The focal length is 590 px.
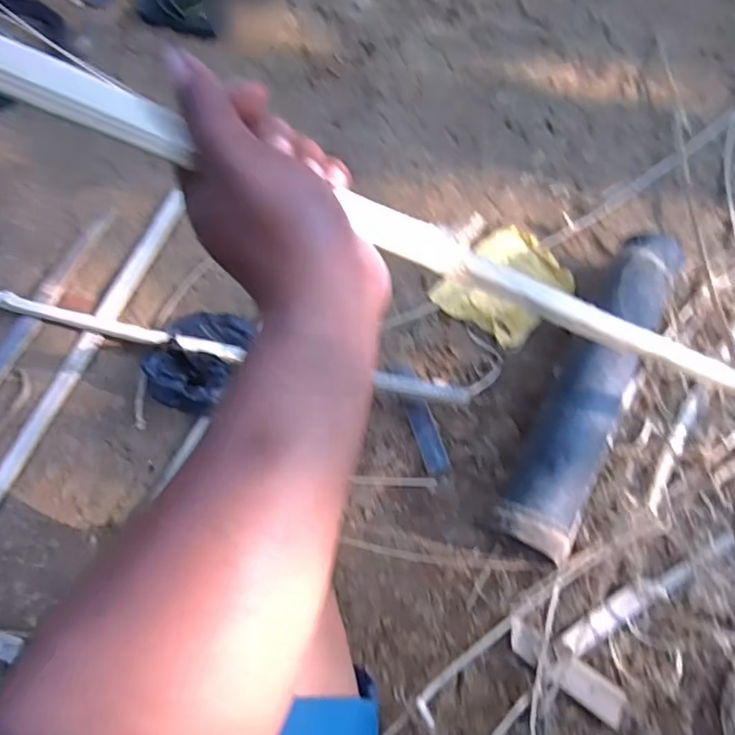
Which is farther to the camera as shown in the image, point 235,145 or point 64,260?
point 64,260

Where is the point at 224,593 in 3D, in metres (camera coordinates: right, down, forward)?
(-0.054, 0.085, 0.223)

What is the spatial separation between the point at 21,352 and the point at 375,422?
57.6 centimetres

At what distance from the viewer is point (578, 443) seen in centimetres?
72.1

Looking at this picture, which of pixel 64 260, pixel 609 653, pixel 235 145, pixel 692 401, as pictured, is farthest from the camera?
pixel 64 260

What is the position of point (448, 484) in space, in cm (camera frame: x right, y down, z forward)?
(11.0, 15.9, 79.7)

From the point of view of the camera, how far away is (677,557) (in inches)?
28.50

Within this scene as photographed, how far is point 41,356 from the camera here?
0.922 meters

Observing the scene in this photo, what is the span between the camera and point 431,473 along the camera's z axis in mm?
802

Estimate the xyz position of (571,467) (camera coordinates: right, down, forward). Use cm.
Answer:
(24.9, 12.2, 71.1)

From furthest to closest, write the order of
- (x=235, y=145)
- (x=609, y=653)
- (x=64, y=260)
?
(x=64, y=260) → (x=609, y=653) → (x=235, y=145)

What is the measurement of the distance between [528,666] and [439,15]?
1.244 m

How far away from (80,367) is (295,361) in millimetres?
789

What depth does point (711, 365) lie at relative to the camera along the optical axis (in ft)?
1.685

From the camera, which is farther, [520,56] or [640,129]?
[520,56]

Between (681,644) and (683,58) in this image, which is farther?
(683,58)

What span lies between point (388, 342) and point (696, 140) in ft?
2.131

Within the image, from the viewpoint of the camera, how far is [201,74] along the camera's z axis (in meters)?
0.244

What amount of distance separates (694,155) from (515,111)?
0.322 m

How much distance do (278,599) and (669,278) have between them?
2.510ft

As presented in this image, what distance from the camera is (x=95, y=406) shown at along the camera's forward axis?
35.49 inches

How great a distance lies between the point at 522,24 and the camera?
47.82 inches

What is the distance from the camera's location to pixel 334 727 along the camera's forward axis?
32.1 cm
